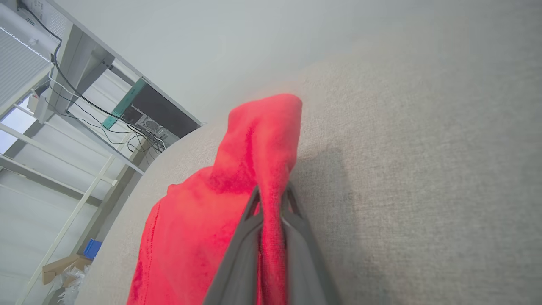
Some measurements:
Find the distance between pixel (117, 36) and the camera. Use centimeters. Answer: Approximately 61.9 cm.
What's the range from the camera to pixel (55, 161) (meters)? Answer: 1.732 m, roughly.
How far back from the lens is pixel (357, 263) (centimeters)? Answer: Pixel (357, 263) sits about 11.6 cm away.
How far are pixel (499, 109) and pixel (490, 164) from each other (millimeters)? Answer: Straight line: 37 mm.
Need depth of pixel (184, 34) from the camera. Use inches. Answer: Somewhere near 22.6 in.
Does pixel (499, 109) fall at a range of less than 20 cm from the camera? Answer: yep
